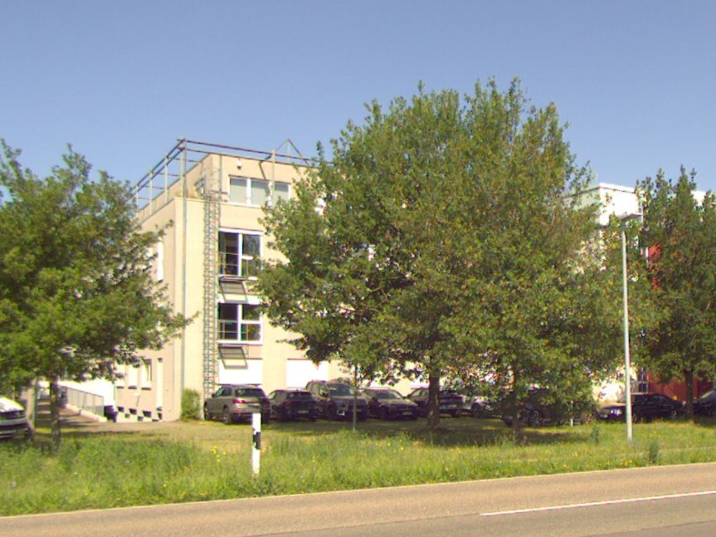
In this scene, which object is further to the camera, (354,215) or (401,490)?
(354,215)

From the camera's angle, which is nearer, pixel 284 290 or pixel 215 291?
pixel 284 290

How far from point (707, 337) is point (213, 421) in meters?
21.0

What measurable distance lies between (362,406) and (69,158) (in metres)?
21.3

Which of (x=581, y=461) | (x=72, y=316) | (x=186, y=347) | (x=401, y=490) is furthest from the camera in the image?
(x=186, y=347)

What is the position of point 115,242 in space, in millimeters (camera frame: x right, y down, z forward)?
(-5297, -496, 18785)

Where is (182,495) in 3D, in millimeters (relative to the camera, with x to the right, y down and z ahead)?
(-2212, 2784, 10434)

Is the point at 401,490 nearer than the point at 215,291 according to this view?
Yes

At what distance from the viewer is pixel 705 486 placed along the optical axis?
9989 millimetres

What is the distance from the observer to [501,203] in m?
23.2

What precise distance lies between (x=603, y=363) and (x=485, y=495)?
13905 mm

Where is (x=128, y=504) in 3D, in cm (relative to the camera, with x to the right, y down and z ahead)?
(-279, 277, 1006)

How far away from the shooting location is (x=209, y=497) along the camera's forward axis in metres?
10.2

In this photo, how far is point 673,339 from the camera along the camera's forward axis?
3636 cm

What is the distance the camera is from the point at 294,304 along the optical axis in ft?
95.6

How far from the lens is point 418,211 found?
22862 mm

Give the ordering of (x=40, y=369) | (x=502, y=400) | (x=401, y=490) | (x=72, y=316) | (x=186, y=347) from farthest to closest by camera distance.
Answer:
(x=186, y=347), (x=502, y=400), (x=40, y=369), (x=72, y=316), (x=401, y=490)

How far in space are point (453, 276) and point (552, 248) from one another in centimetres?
338

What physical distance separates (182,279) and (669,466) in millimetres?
32302

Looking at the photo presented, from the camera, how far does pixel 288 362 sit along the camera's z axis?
4377 centimetres

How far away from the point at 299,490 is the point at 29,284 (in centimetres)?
1126

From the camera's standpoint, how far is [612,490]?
9877mm

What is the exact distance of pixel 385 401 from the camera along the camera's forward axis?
126ft
